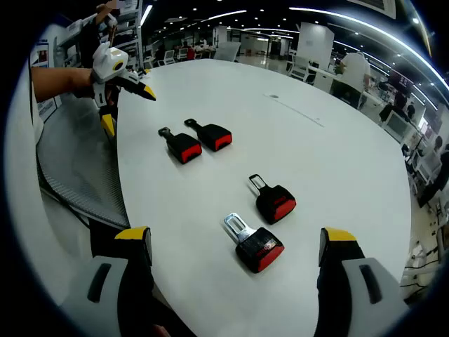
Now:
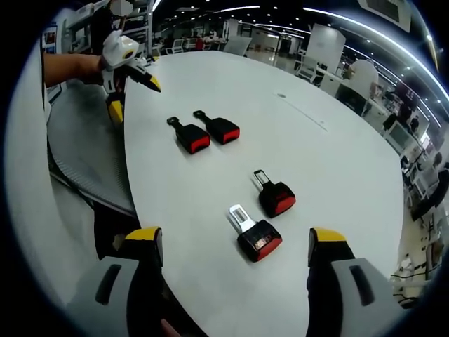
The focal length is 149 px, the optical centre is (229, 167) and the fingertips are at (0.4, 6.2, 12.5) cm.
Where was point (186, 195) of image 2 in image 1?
[179, 206]
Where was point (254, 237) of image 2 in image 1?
[253, 247]
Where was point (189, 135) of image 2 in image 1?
[179, 144]
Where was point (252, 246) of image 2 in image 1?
[251, 256]
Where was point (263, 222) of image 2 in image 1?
[262, 230]
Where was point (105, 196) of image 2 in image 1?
[98, 211]
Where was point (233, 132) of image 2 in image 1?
[225, 137]
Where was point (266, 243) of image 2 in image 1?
[266, 253]
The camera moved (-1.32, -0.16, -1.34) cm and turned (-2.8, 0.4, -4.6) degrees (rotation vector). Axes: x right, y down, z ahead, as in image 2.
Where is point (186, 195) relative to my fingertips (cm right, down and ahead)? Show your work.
Same point in image 1: (179, 206)
Lens distortion: too large to triangulate
Depth by eye ≈ 23.8 cm
Right of the camera ≈ -7.1 cm
Down from the camera ≈ 4.6 cm
Offset = (right, down, depth) − fingertips = (-7.1, 4.6, 23.8) − (0.4, 6.2, 12.5) = (-7.5, -1.6, 11.3) cm
Would closing now pinch that exact spot? no
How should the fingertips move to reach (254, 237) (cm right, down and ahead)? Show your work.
Same point in image 1: (253, 247)
Lens distortion: too large to triangulate
Depth by eye ≈ 17.9 cm
Right of the camera ≈ 3.3 cm
Down from the camera ≈ 9.2 cm
Offset = (right, down, depth) − fingertips = (3.3, 9.2, 17.9) − (0.4, 6.2, 12.5) = (2.9, 3.0, 5.4) cm
Would closing now pinch that exact spot? no
